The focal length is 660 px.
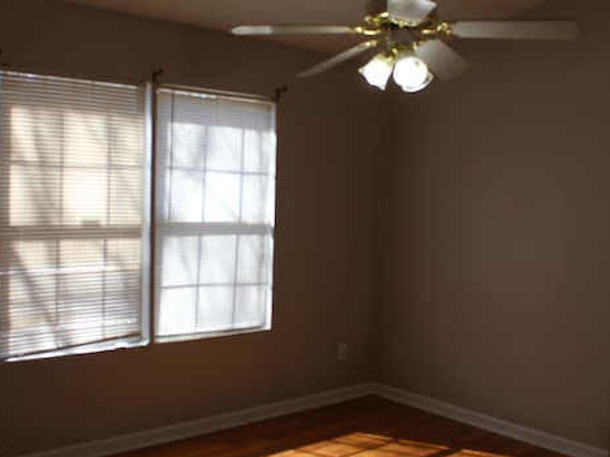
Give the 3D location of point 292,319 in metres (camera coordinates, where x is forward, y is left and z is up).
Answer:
(4.52, 0.09, -0.63)

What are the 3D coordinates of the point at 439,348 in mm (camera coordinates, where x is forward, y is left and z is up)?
(4654, -949, -847)

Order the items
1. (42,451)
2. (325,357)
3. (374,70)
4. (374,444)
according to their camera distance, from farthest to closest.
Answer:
(325,357) → (374,444) → (42,451) → (374,70)

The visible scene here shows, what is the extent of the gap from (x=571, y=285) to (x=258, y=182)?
6.60 feet

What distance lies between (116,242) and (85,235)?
19 centimetres

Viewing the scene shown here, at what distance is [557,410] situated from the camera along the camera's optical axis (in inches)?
158

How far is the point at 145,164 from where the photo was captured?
3.75 meters

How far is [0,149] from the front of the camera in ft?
10.6

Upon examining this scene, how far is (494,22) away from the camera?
217 centimetres

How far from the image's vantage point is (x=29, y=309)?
3.34 metres

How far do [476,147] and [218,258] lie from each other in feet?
6.08

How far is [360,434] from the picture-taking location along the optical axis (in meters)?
4.18

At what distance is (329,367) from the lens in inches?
188

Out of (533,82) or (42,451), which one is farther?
(533,82)

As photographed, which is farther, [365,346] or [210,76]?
[365,346]

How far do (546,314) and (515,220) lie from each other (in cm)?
61

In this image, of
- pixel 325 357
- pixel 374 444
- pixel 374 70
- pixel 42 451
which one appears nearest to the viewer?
pixel 374 70

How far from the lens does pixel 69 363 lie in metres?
3.47

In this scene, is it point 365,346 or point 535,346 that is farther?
point 365,346

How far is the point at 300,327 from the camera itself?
15.0ft

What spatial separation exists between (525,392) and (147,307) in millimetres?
2400

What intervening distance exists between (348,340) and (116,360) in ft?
6.11

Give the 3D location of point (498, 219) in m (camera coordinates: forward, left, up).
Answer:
(4.30, -1.25, 0.06)
